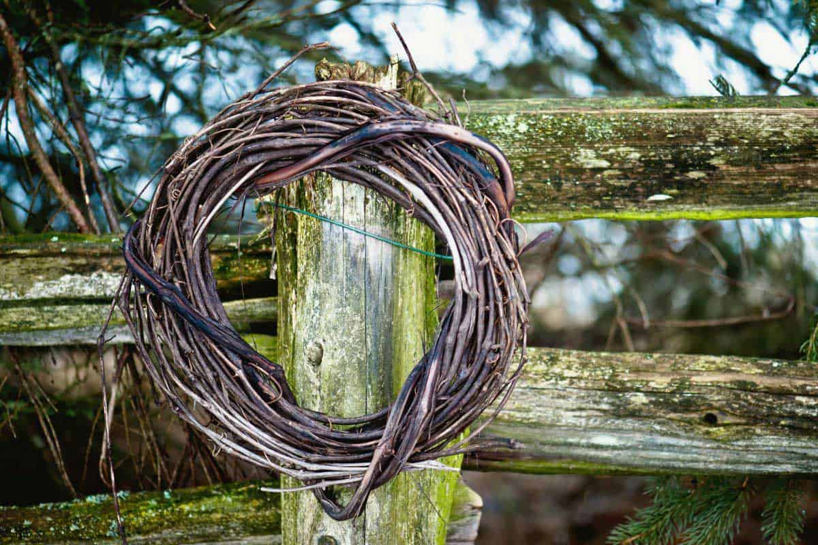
Operator: 50 cm: is the grapevine wreath at (259, 383) wider than that?
Robot: no
Operator: Guess how far the green wire is from the lens.
Robot: 87.2 cm
